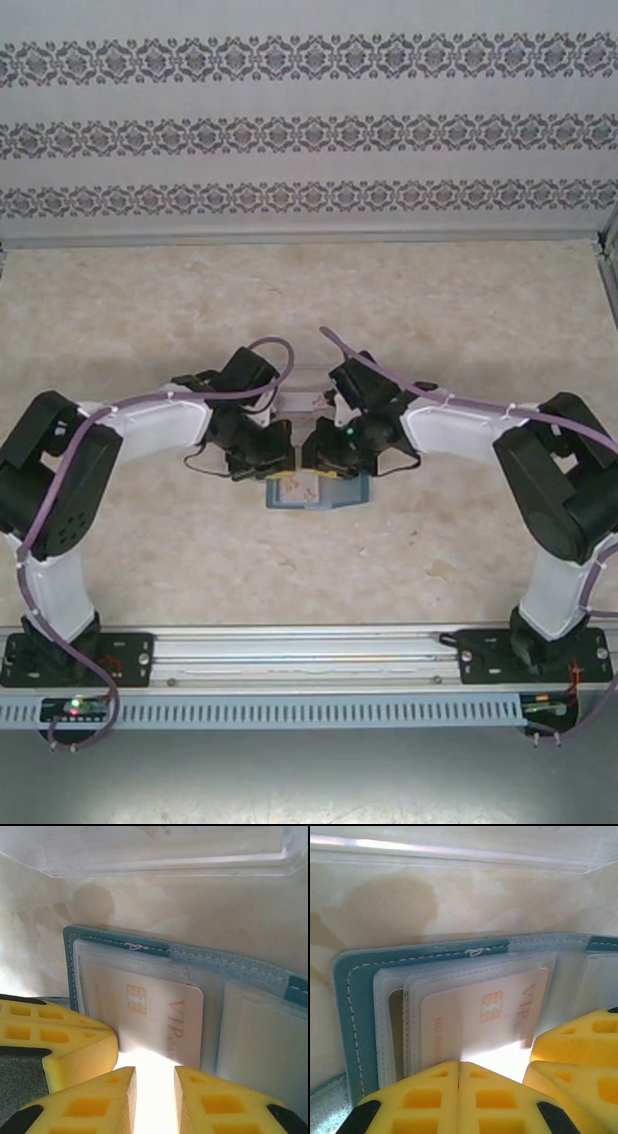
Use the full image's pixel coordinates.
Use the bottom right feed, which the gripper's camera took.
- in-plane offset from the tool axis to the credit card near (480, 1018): right by 0.8 centimeters and up by 2.1 centimeters
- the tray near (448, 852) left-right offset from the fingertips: left by 0.3 centimeters
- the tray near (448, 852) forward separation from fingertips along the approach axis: 0.7 centimeters
